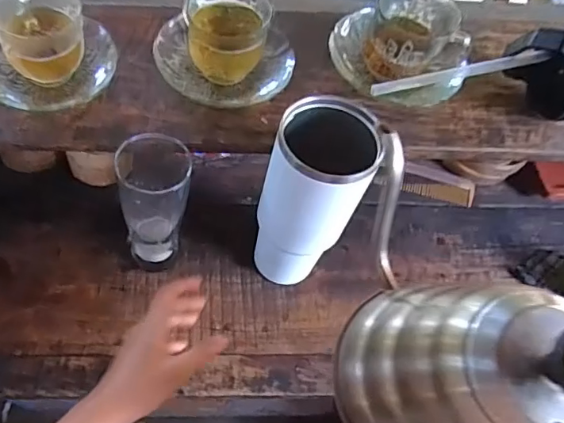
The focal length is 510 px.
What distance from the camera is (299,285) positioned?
1.961ft

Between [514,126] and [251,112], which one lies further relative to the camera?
[514,126]

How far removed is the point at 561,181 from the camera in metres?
0.719

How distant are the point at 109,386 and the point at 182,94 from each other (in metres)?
0.294

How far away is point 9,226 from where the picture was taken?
0.566 m

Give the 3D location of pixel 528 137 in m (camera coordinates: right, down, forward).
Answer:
(0.246, -0.073, 0.575)

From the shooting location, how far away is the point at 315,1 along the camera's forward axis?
3.001 feet

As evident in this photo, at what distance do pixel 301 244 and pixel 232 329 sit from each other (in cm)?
12.8

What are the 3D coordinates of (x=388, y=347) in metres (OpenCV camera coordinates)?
(0.065, 0.086, 0.329)

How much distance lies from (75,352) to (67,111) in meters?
0.247

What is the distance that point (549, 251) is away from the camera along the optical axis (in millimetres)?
683

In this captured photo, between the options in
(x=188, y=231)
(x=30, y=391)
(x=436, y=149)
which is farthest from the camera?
(x=188, y=231)

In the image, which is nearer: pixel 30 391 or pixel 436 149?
pixel 30 391

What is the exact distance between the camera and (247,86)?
0.541 metres

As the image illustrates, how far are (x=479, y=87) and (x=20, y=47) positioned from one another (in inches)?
18.70

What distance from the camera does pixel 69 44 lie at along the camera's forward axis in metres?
0.461

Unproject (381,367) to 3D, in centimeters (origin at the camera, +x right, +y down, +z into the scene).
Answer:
(6.1, 10.0, 32.9)

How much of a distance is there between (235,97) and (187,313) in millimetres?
226

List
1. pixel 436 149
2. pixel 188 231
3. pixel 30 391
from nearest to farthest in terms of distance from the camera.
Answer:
pixel 30 391 < pixel 436 149 < pixel 188 231

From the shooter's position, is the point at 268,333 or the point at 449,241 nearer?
the point at 268,333

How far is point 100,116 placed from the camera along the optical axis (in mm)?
486

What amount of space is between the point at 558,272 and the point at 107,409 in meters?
0.552

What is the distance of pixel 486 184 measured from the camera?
0.721 m
